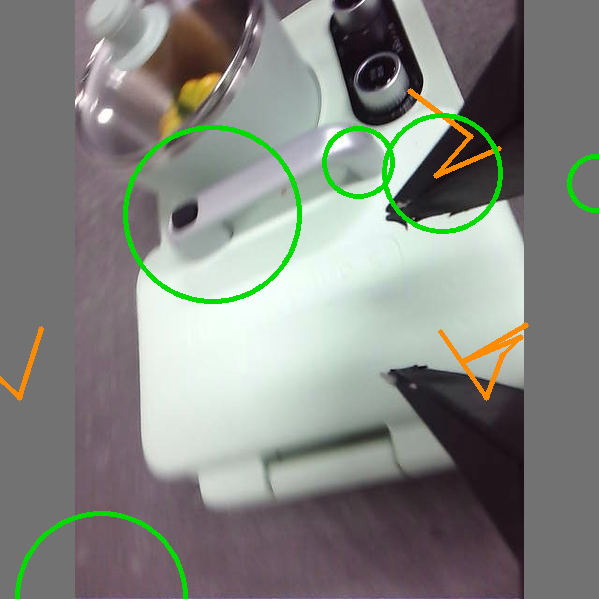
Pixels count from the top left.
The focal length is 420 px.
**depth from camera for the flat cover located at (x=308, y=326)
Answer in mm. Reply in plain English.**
Approximately 243 mm.

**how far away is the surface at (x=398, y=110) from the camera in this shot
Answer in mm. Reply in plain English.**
I'd estimate 288 mm.

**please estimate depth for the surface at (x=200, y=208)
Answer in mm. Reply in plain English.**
255 mm from the camera.

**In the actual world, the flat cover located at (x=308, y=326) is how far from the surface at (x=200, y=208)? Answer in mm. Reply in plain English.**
Straight line: 96 mm.

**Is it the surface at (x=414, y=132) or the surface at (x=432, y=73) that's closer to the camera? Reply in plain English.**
Should be the surface at (x=414, y=132).

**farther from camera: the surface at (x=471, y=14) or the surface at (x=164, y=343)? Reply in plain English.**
The surface at (x=471, y=14) is the farther one.

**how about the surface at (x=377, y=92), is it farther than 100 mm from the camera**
Yep

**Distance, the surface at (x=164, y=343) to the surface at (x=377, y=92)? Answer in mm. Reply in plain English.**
Looks like 221 mm.

